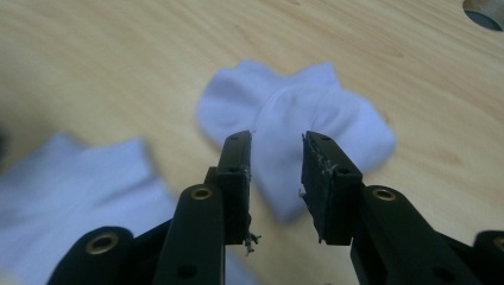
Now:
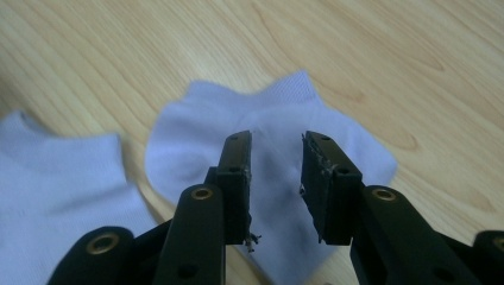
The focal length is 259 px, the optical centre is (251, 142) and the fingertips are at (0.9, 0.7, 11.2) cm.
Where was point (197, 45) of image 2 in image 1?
[195, 63]
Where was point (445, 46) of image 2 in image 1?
[401, 38]
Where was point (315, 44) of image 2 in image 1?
[292, 50]
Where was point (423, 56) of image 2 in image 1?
[384, 48]
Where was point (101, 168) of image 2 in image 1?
[131, 167]
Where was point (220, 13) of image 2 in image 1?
[210, 36]
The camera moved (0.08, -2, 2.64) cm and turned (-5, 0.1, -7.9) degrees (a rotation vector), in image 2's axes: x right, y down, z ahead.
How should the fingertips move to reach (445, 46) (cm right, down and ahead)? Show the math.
Match in image 1: (401, 38)
Lens distortion: small
Corrected for the turn = (401, 38) rotated by (5, -0.1, 7.9) degrees = (421, 34)
Disparity in x = 421 - 445 = -24 px
Pixels from centre = 421 - 251 = 170 px
Depth = (focal length × move right - pixels from centre × move ahead) / disparity = (259 × 0.08 - 170 × 2.64) / (-24) = (20.72 - 448.8) / (-24) = -428.08 / (-24) = 17.8 cm
Right of the camera = (x - centre x) × depth / focal length = (445 - 251) × 17.8 / 259 = 13.3 cm
Down from the camera = (y - centre y) × depth / focal length = (46 - 142) × 17.8 / 259 = -6.6 cm
From the fingertips = (right, down, depth) - fingertips = (13.3, -6.6, 17.8) - (0.9, 0.7, 11.2) = (12.4, -7.3, 6.6) cm
Is that point where the fingertips would close? no
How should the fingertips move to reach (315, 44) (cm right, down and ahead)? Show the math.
Match in image 1: (292, 50)
Lens distortion: small
Corrected for the turn = (292, 50) rotated by (5, -0.1, 7.9) degrees = (307, 31)
Disparity in y = 31 - 44 = -13 px
Pixels from centre = 31 - 142 = -111 px
Depth = (focal length × move down - pixels from centre × move ahead) / disparity = (259 × (-2) - (-111) × 2.64) / (-13) = (-518 - (-293.04)) / (-13) = -224.96 / (-13) = 17.3 cm
Right of the camera = (x - centre x) × depth / focal length = (315 - 251) × 17.3 / 259 = 4.3 cm
Down from the camera = (y - centre y) × depth / focal length = (44 - 142) × 17.3 / 259 = -6.5 cm
From the fingertips = (right, down, depth) - fingertips = (4.3, -6.5, 17.3) - (0.9, 0.7, 11.2) = (3.4, -7.2, 6.1) cm
Is that point where the fingertips would close? no
